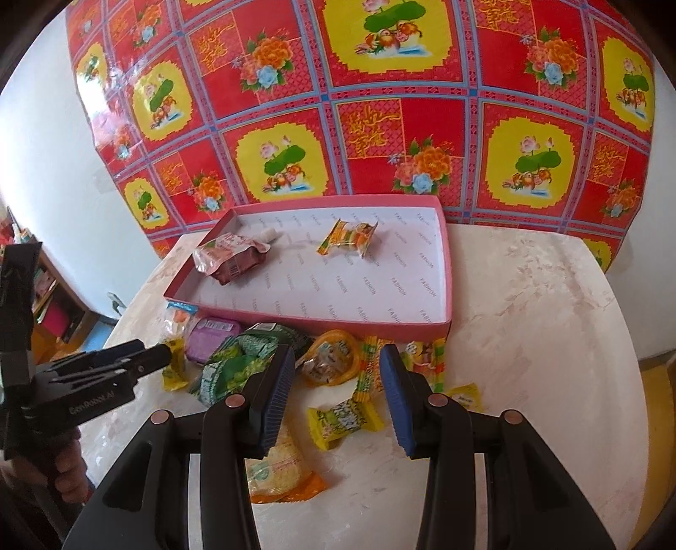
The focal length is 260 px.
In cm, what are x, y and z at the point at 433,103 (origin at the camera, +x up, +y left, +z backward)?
(17.5, -9.2, -19.6)

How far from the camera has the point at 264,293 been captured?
25.7 centimetres

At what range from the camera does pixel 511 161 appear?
8.36 inches

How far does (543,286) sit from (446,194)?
148 millimetres

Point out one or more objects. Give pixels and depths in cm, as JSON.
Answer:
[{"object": "yellow-green packet", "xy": [345, 418], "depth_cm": 14.5}, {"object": "cloth", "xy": [379, 105], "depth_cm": 21.3}, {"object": "worktop", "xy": [527, 317], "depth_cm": 17.8}]

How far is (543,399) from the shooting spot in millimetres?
130

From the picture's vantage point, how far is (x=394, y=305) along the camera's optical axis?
0.713ft

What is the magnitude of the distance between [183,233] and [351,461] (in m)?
0.45

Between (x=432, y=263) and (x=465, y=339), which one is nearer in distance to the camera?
(x=465, y=339)

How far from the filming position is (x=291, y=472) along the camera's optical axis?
12.0 cm

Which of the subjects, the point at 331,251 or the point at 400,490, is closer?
the point at 400,490

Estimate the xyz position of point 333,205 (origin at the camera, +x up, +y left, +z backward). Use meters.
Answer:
(0.097, 0.007, -0.312)

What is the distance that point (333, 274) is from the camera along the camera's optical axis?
0.841 ft

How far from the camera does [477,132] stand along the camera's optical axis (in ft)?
0.67

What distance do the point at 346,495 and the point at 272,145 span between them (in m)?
0.34

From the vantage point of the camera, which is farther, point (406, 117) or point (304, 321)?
point (406, 117)

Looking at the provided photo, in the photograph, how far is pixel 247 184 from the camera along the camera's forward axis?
12.38 inches

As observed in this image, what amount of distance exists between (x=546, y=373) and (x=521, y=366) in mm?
24
